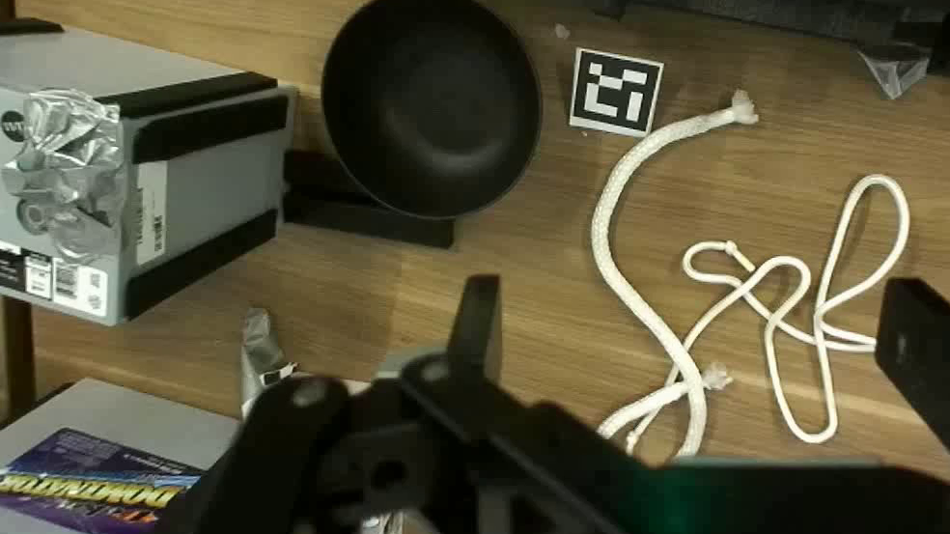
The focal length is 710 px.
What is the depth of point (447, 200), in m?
0.567
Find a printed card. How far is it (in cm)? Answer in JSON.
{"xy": [615, 92], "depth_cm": 54.4}
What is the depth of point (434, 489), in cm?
11.6
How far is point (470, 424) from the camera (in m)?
0.098
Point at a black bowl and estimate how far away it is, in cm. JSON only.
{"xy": [430, 98], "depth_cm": 58.2}
